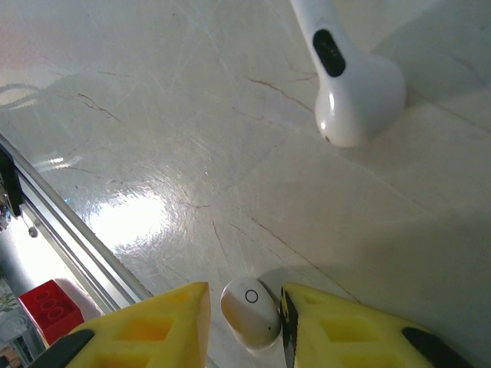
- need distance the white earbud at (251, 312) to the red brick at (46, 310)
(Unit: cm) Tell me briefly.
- Approximately 28.1 centimetres.
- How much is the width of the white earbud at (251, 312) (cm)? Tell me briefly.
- 1.6 centimetres or so.
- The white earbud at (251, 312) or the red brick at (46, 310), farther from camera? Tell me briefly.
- The red brick lies farther out.
